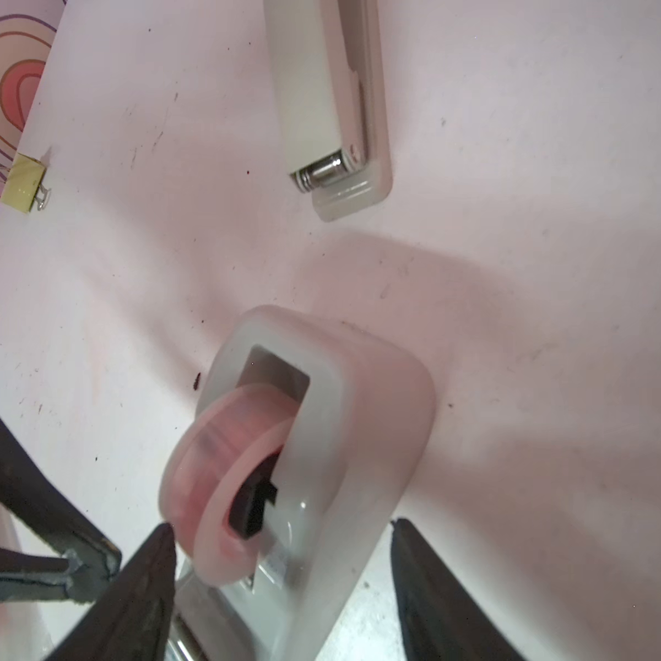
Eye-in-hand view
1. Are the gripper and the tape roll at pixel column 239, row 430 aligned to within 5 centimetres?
Yep
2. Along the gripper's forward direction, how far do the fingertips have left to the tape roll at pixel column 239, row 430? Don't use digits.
Two centimetres
